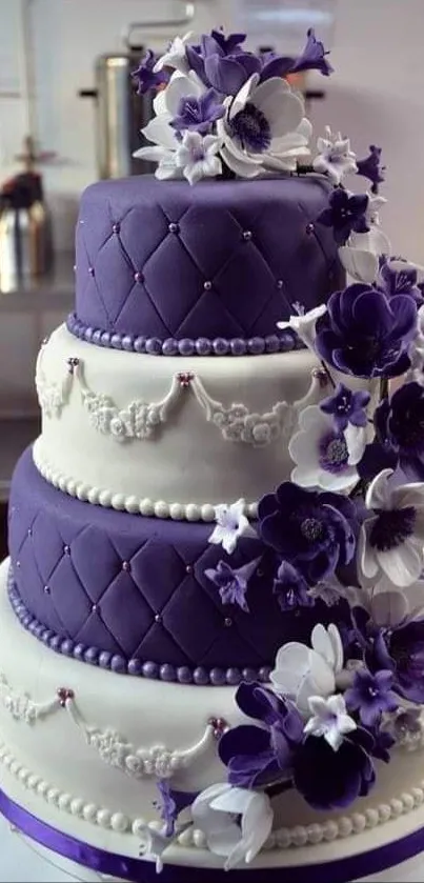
What's the z-distance of the white fondant tier near [167, 424] from the camera? Measure in millimeters. Return JSON.
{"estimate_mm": 1073}
Which measures more along its longest side: the white fondant tier near [167, 424] or the top purple tier near [202, 256]? Return JSON.
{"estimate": "white fondant tier"}
What does the flower topper on cake near [227, 108] measure lengthwise? Measure in millimeters. Return JSON.
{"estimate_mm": 152}
